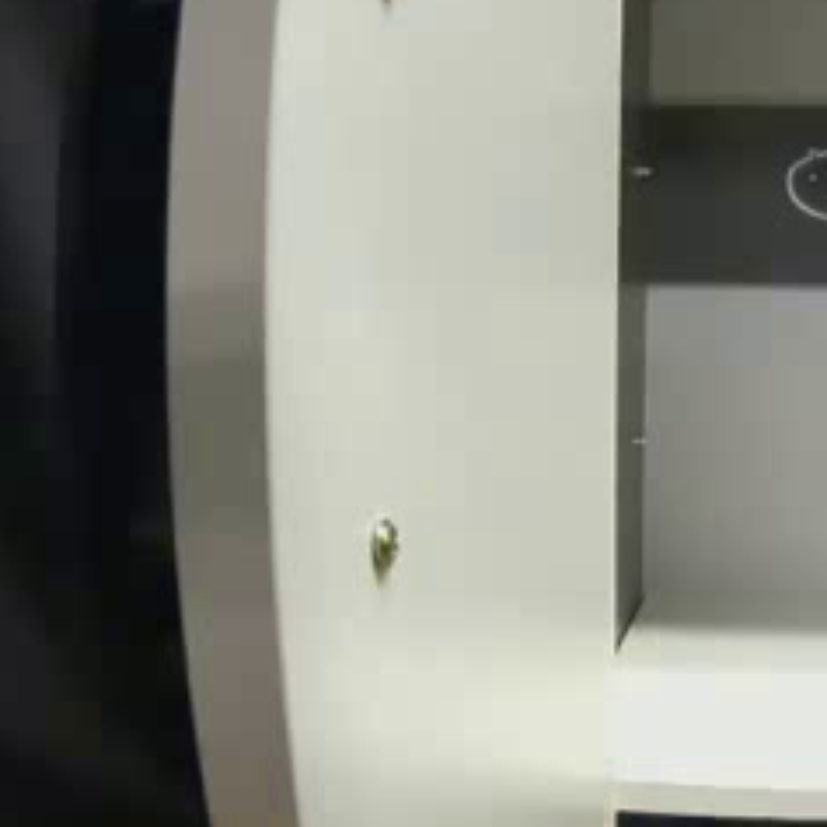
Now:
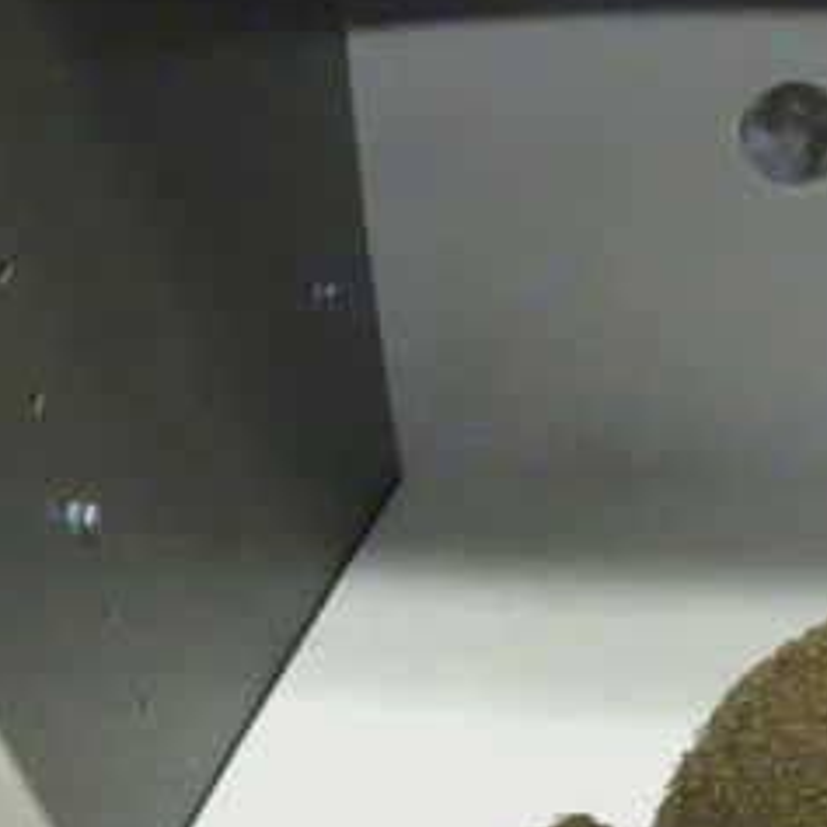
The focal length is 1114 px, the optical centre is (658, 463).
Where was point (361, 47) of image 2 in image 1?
[654, 297]
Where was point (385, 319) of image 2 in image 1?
[650, 476]
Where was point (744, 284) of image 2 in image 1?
out of view
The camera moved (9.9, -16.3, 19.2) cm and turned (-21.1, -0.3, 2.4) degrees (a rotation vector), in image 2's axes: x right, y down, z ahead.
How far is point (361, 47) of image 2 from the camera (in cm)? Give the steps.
Same point in image 1: (654, 297)
Lens distortion: too large to triangulate
Estimated depth: about 35.9 cm
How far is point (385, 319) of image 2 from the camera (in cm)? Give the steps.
Same point in image 1: (650, 476)
Lens distortion: too large to triangulate
Estimated depth: about 41.9 cm
